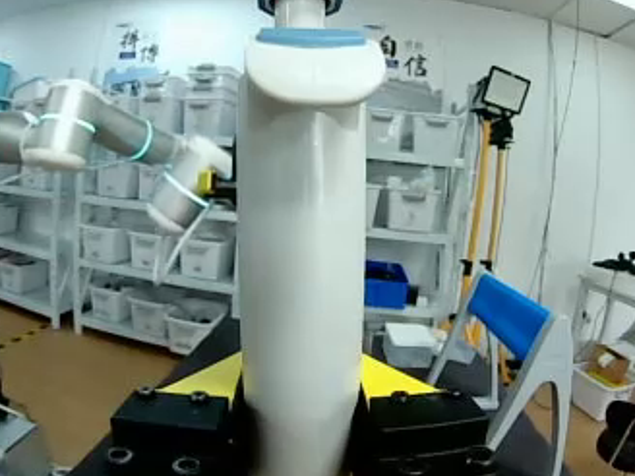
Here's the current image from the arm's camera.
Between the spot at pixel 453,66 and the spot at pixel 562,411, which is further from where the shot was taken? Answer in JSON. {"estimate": "spot at pixel 453,66"}
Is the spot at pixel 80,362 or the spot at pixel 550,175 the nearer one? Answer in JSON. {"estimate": "spot at pixel 80,362"}
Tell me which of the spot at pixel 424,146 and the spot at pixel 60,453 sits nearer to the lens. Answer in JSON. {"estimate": "spot at pixel 60,453"}
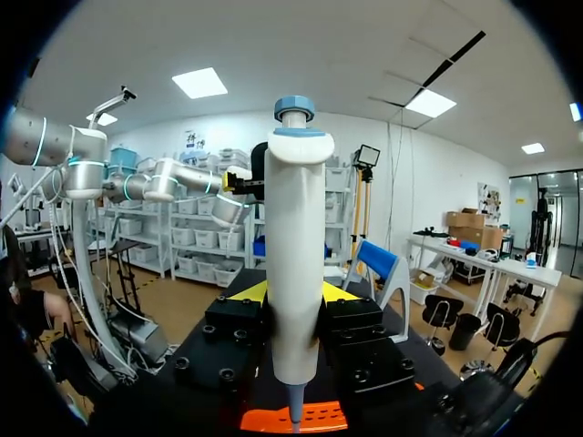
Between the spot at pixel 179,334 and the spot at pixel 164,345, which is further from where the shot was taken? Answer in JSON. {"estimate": "spot at pixel 179,334"}
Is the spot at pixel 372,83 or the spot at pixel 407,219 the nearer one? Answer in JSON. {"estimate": "spot at pixel 372,83"}
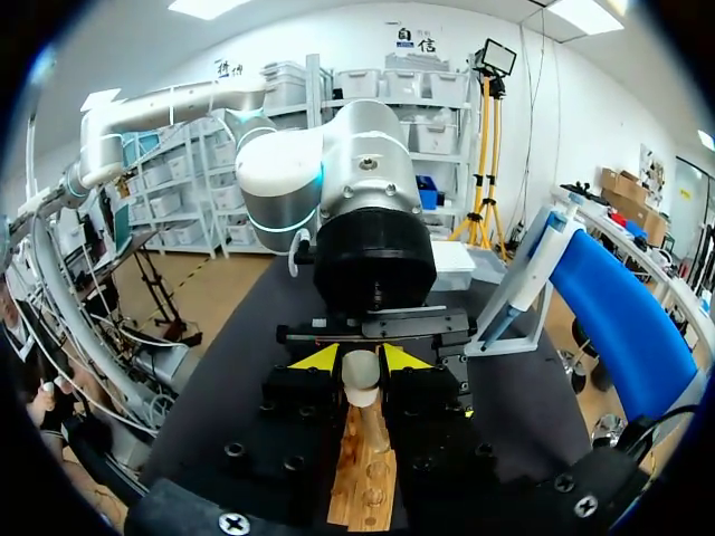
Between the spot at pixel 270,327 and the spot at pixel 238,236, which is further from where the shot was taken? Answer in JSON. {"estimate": "spot at pixel 238,236"}
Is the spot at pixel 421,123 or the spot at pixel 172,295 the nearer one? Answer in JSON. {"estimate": "spot at pixel 421,123"}
